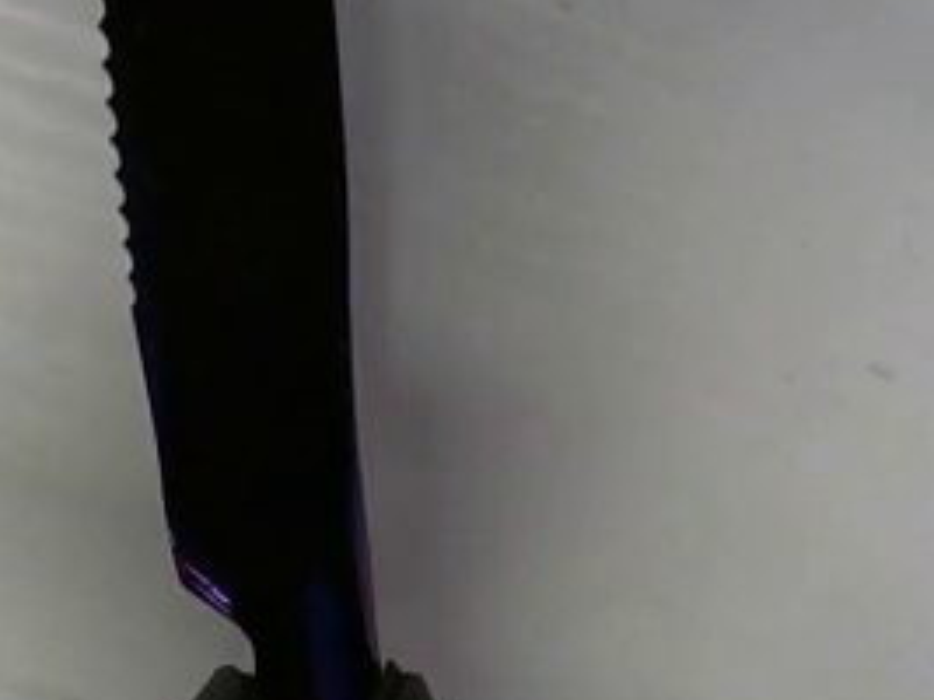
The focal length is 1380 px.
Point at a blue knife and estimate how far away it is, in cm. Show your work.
Pixel: (225, 215)
Endpoints: (155, 432), (351, 418)
Apparent size = sqrt((351 - 155)**2 + (432 - 418)**2) = 196 px
Physical size ~ 1.9 cm
Distance = focal length * physical size / apparent size = 1380 * 1.9 / 196 = 13.4 cm
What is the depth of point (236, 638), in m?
0.162
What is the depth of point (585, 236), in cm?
13.4
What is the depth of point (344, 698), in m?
0.147
